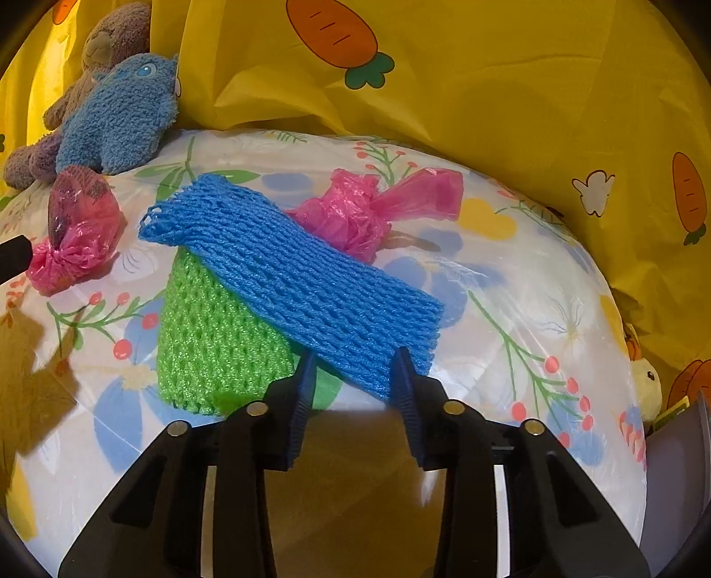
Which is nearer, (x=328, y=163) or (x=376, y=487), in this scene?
(x=376, y=487)

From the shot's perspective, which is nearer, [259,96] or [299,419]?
[299,419]

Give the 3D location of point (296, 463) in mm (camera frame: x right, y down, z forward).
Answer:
(-24, 73, 99)

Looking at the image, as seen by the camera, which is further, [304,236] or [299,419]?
[304,236]

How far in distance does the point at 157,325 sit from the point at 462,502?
0.523 ft

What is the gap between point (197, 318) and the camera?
0.107m

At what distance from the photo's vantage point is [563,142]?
17.5cm

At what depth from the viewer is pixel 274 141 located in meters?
0.264

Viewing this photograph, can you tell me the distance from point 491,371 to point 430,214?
0.107 metres

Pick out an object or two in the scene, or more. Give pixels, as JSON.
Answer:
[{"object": "green foam net", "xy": [213, 338]}, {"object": "blue foam net", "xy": [293, 276]}]

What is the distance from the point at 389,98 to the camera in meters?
0.268

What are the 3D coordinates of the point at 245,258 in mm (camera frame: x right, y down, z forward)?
(-48, -15, 116)

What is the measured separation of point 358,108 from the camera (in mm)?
288

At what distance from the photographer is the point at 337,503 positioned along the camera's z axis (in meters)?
0.089

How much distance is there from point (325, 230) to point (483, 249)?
136 mm

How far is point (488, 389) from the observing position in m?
0.136

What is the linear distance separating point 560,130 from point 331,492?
1.042 ft

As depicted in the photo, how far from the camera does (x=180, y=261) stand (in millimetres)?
116
